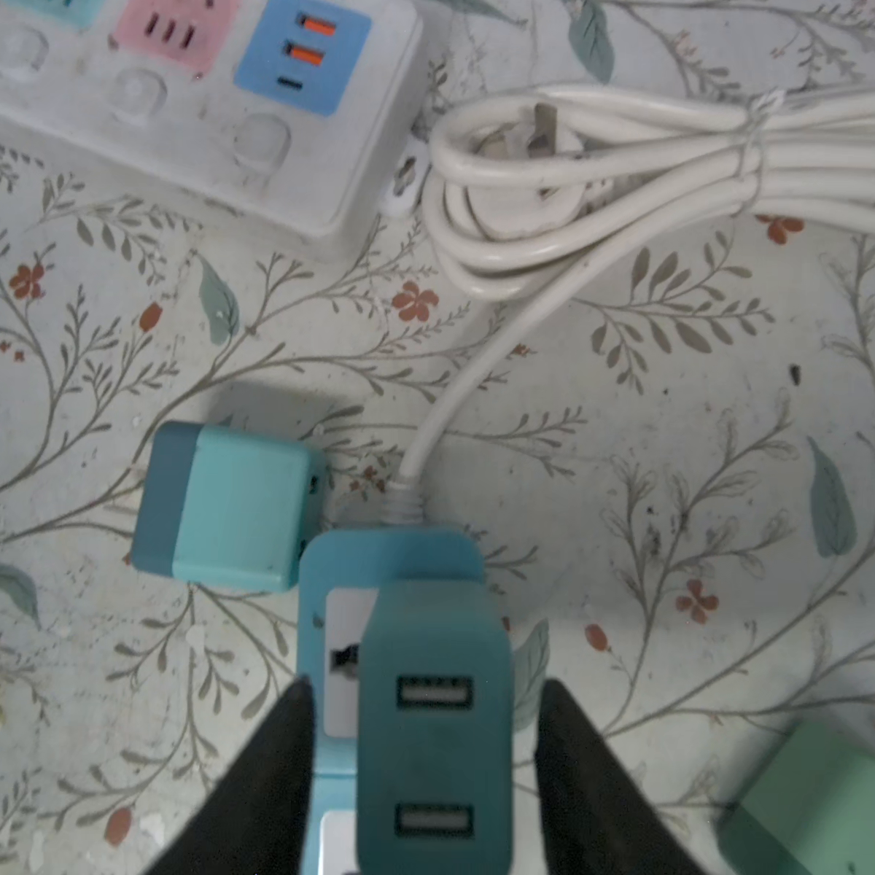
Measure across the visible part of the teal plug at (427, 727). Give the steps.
True span: about 2.4 cm
Edges: (360, 727), (511, 727)
Span in pixels = 511 - 360 = 151 px
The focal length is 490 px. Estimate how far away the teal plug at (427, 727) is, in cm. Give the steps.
Depth = focal length * true span / span in pixels = 490 * 2.4 / 151 = 7.8 cm
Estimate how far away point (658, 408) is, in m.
0.16
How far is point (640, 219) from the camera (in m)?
0.14
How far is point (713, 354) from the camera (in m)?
0.16
